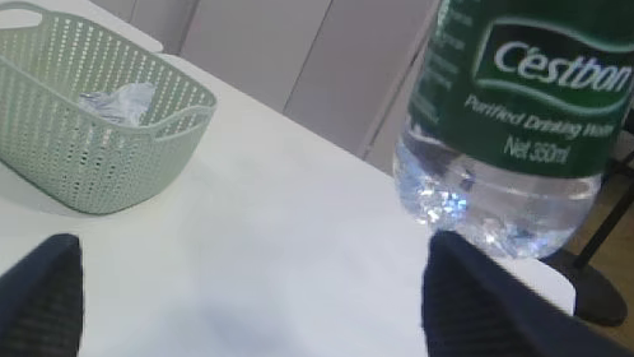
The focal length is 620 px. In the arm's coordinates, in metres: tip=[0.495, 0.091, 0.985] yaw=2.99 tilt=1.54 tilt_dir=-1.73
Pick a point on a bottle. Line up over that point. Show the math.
Bottle: pixel (535, 63)
Where the gripper would land: below the image
Offset right in the image ≈ 0.057 m
Offset up in the image ≈ 0.050 m
Image right, in the arm's axes = (cos(yaw), sin(yaw)) = (cos(2.99), sin(2.99)) = (-0.989, 0.151)
Image up, in the arm's axes = (-sin(yaw), cos(yaw)) = (-0.151, -0.989)
Move = offset right · image right + offset up · image up = 0.057 · (-0.989, 0.151) + 0.050 · (-0.151, -0.989) = (-0.064, -0.041) m
Goal = tip + move = (0.495, 0.091) + (-0.064, -0.041) = (0.431, 0.050) m
Distance to move = √((-0.064)² + (-0.041)²) = 0.076 m
Lined up already (within 0.02 m)? 0.076 ≥ 0.02, so no
